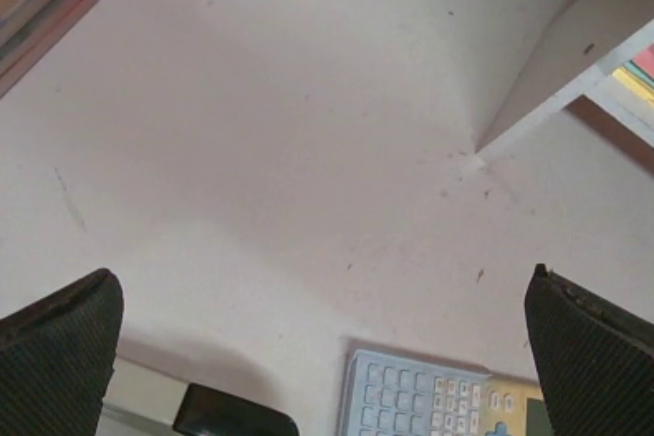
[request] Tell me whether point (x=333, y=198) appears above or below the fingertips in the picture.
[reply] above
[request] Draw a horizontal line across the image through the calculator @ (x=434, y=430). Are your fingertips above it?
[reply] yes
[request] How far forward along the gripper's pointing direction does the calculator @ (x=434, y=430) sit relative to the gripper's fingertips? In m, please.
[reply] approximately 0.067 m
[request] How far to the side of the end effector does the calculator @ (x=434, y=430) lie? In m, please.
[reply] right 0.067 m
